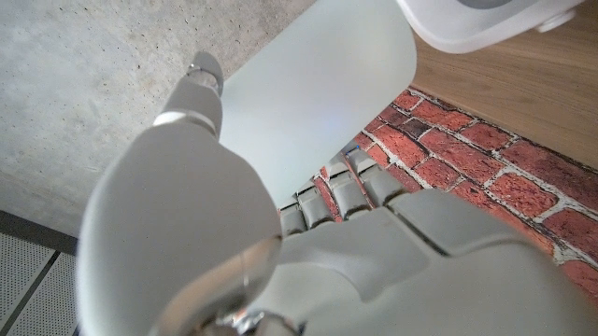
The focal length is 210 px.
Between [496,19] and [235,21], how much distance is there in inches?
28.96

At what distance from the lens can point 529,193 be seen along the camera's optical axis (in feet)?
1.282

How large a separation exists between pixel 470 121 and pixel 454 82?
0.328 ft

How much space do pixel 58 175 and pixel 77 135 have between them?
0.197 m

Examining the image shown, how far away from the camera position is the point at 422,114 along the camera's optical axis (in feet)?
2.053

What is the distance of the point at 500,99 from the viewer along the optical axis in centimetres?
43.8

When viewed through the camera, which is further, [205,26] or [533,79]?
[205,26]

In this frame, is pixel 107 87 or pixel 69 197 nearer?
pixel 107 87

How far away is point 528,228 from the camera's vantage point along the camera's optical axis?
0.365 m

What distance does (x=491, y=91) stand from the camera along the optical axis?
0.445m

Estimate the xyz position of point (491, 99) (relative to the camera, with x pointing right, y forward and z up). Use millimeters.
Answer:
(432, 455, 149)

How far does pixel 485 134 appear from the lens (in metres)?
0.491

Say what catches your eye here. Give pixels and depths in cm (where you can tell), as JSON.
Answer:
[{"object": "cup", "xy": [317, 93]}, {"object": "bucket", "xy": [485, 22], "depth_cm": 18.8}]

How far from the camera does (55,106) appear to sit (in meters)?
0.701

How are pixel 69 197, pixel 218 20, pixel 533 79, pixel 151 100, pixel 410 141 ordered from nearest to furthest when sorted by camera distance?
pixel 533 79
pixel 410 141
pixel 218 20
pixel 151 100
pixel 69 197

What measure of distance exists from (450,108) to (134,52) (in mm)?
988

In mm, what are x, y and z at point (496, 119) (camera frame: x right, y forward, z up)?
(463, 476, 113)

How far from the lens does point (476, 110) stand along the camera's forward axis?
511 millimetres
